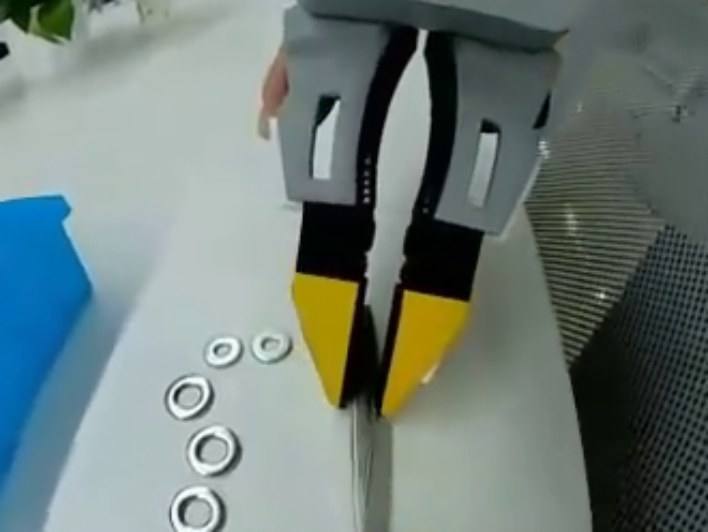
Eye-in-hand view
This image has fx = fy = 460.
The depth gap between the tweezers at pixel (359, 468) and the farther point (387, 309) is 5.1 cm.
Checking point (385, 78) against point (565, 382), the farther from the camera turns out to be point (565, 382).
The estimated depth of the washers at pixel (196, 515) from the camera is 12.5 cm.
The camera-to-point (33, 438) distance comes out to 14.2 cm.
